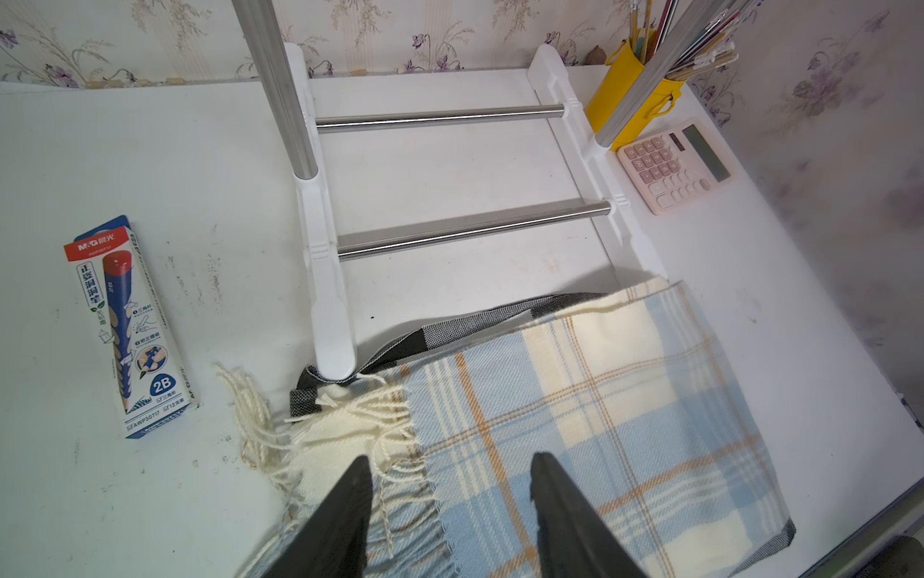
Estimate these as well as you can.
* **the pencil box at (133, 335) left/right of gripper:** left
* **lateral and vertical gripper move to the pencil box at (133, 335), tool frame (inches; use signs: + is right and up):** (-11.1, -3.0)
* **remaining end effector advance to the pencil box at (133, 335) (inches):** 6.7
